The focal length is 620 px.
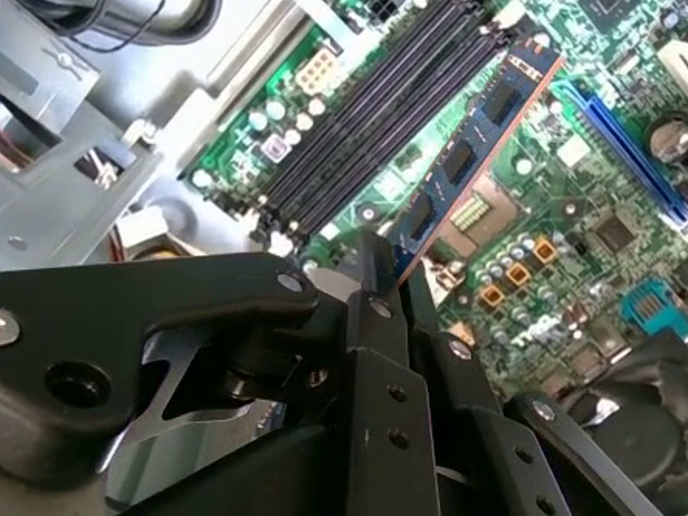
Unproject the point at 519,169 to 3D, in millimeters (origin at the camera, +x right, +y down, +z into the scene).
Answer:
(87, -44, 304)

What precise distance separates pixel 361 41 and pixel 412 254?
0.534 feet

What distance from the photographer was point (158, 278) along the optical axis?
0.094 metres

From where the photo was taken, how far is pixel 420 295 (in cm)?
14.0

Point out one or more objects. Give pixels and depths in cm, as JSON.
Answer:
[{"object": "green motherboard", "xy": [594, 217], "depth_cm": 32.0}, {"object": "ram", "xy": [478, 154], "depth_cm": 13.9}]

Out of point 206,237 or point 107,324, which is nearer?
point 107,324

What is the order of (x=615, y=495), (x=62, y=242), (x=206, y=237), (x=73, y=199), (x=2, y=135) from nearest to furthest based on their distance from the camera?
(x=615, y=495)
(x=62, y=242)
(x=73, y=199)
(x=2, y=135)
(x=206, y=237)

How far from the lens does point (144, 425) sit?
0.090 metres

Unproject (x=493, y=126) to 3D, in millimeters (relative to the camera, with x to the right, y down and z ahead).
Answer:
(33, -29, 137)

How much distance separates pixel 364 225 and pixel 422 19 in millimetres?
102

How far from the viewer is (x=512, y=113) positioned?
0.133 metres

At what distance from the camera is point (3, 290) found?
7.7 cm

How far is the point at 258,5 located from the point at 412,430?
250 millimetres

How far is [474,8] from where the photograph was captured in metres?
0.270

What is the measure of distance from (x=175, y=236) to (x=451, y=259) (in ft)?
0.486

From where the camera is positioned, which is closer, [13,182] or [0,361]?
[0,361]

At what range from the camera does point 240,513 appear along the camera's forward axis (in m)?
0.068

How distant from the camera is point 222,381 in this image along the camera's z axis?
107 mm
